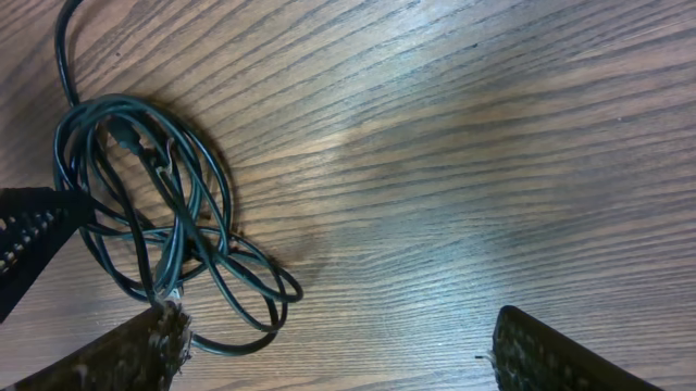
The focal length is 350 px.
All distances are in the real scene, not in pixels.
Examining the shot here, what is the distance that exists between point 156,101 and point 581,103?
22.5 centimetres

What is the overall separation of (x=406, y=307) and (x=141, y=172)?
192mm

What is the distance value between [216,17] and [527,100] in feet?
0.523

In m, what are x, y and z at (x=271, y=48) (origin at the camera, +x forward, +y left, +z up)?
(0.181, 0.038, 0.075)

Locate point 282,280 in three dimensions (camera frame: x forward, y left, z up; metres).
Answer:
(0.231, 0.041, -0.057)

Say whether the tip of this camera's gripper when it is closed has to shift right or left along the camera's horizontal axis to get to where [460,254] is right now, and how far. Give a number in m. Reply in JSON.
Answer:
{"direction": "right", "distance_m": 0.063}

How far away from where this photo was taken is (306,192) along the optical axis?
205 mm

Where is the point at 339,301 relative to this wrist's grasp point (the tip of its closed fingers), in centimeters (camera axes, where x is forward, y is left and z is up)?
(13.0, 0.3, -3.4)

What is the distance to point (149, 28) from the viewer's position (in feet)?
0.643

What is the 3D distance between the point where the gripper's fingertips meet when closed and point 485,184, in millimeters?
114

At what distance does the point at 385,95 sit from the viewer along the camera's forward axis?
0.174 m

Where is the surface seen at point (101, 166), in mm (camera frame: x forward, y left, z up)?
(236, 164, 18)

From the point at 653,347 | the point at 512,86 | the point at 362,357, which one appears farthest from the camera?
the point at 362,357

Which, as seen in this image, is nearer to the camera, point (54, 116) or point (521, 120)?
point (521, 120)

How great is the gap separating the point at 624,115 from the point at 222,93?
196mm

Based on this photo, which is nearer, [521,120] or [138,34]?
[521,120]

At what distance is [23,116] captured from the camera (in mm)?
245

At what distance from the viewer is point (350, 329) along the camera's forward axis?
0.231 m

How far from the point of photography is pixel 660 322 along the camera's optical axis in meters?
0.175

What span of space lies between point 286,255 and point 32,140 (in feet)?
0.672

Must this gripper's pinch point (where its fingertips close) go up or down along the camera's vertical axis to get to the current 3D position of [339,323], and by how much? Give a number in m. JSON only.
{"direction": "down", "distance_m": 0.050}

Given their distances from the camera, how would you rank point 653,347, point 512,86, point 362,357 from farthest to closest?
1. point 362,357
2. point 653,347
3. point 512,86

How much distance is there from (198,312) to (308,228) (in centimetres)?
12.4

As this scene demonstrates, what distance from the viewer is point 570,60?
5.83 inches

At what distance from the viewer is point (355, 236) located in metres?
0.206

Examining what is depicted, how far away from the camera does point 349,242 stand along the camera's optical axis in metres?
0.208
